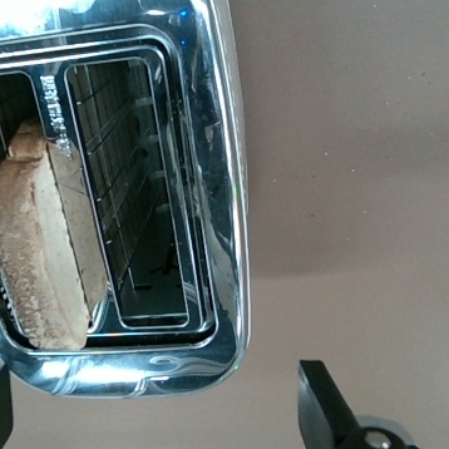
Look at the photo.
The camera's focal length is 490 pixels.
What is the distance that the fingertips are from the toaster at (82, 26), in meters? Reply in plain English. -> It measures 0.136 m.
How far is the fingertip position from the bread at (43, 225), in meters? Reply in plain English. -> Distance is 0.078 m.
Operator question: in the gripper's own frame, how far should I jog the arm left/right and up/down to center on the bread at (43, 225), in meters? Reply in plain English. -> Move the gripper 0.050 m to the left and 0.044 m up.
